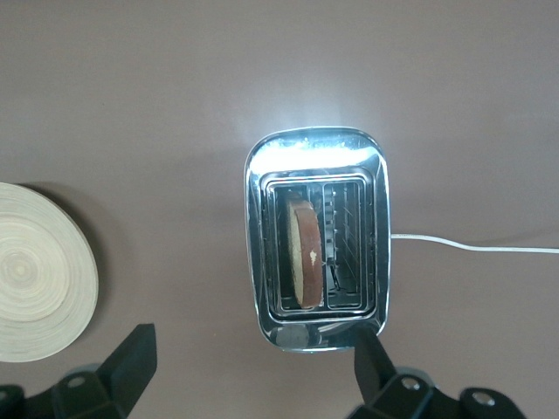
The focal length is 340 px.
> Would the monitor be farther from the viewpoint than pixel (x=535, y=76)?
can't see any monitor
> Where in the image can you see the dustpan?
dustpan not visible
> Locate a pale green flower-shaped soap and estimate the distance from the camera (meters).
pale green flower-shaped soap not visible
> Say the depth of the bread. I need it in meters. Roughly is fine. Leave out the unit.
0.31
